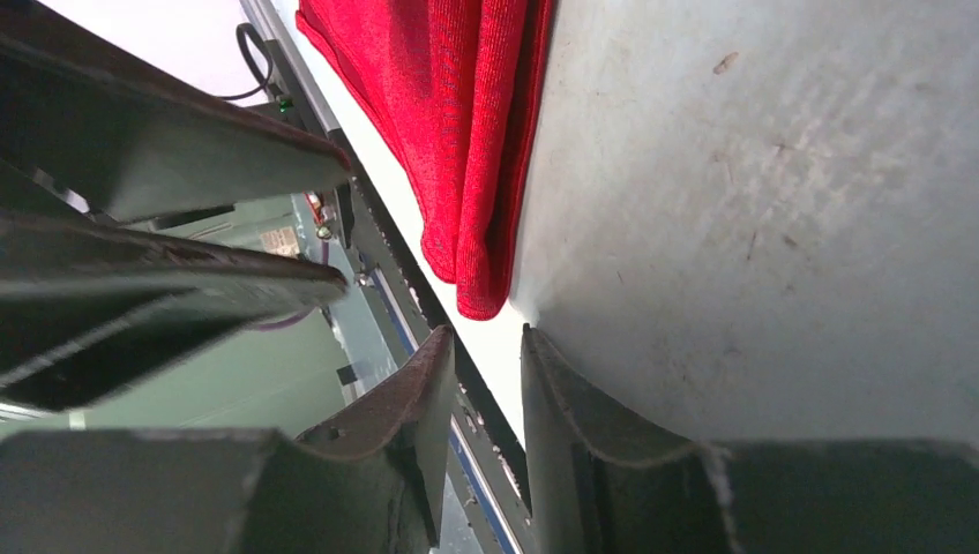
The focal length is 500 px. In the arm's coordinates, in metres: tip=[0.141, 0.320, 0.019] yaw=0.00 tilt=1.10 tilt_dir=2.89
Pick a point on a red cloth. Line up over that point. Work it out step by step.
Red cloth: at (436, 60)
Spot straight below the gripper: (519, 322)
Error right in the image: about -0.013 m
Error up in the image: about 0.076 m
Image right, in the arm's axes = (cos(yaw), sin(yaw)) = (cos(0.00), sin(0.00)) = (1.000, 0.000)
Image up, in the arm's axes = (-sin(yaw), cos(yaw)) = (0.000, 1.000)
Move = error right * image right + error up * image up = -0.013 * (1.000, 0.000) + 0.076 * (0.000, 1.000) = (-0.013, 0.076) m
Goal = tip + move = (0.141, 0.320) + (-0.013, 0.076) = (0.128, 0.396) m
Distance to move = sqrt((-0.013)^2 + 0.076^2) = 0.077 m
Lined up before the move (within 0.02 m)? 0.077 >= 0.02, so no
